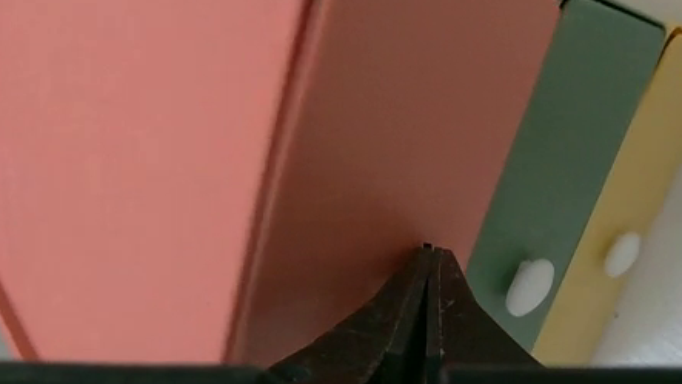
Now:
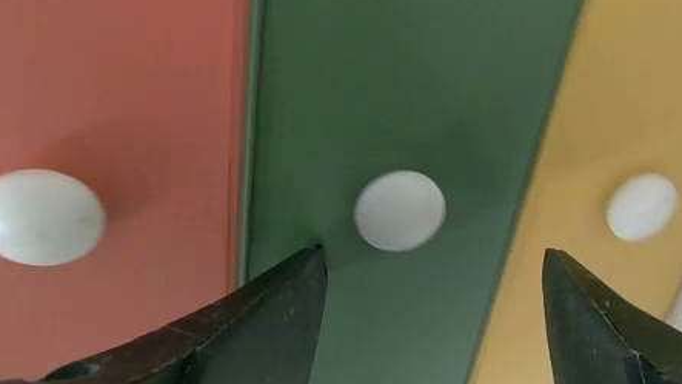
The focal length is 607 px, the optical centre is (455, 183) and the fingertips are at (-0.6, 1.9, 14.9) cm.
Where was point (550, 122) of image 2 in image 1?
[597, 210]
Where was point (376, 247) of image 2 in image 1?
[508, 316]
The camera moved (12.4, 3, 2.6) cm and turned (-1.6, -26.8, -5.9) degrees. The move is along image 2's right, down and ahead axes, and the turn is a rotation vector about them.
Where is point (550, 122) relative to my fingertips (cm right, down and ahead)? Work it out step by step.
Match in image 1: (597, 210)
Lens distortion: small
Corrected for the turn = (597, 210) rotated by (1.6, 26.8, 5.9) degrees = (958, 233)
Parallax in x = 958 − 550 = 408 px
Pixels from centre = 958 − 455 = 503 px
Depth = (focal length × move right − pixels from centre × move ahead) / parallax = (607 × 12.4 − 503 × 2.6) / 408 = (7526.8 − 1307.8) / 408 = 6219 / 408 = 15.2 cm
Right of the camera = (x − centre x) × depth / focal length = (550 − 455) × 15.2 / 607 = 2.4 cm
Down from the camera = (y − centre y) × depth / focal length = (122 − 183) × 15.2 / 607 = -1.5 cm
Offset = (right, down, depth) − fingertips = (2.4, -1.5, 15.2) − (-0.6, 1.9, 14.9) = (3.0, -3.4, 0.3) cm
Between the fingers? no
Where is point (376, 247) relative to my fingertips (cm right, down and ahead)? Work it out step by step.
Match in image 1: (508, 316)
Lens distortion: small
Corrected for the turn = (508, 316) rotated by (1.6, 26.8, 5.9) degrees = (812, 340)
Parallax in x = 812 − 376 = 436 px
Pixels from centre = 812 − 455 = 357 px
Depth = (focal length × move right − pixels from centre × move ahead) / parallax = (607 × 12.4 − 357 × 2.6) / 436 = (7526.8 − 928.2) / 436 = 6598.6 / 436 = 15.1 cm
Right of the camera = (x − centre x) × depth / focal length = (376 − 455) × 15.1 / 607 = -2.0 cm
Down from the camera = (y − centre y) × depth / focal length = (247 − 183) × 15.1 / 607 = 1.6 cm
Offset = (right, down, depth) − fingertips = (-2.0, 1.6, 15.1) − (-0.6, 1.9, 14.9) = (-1.4, -0.3, 0.2) cm
Between the fingers? yes
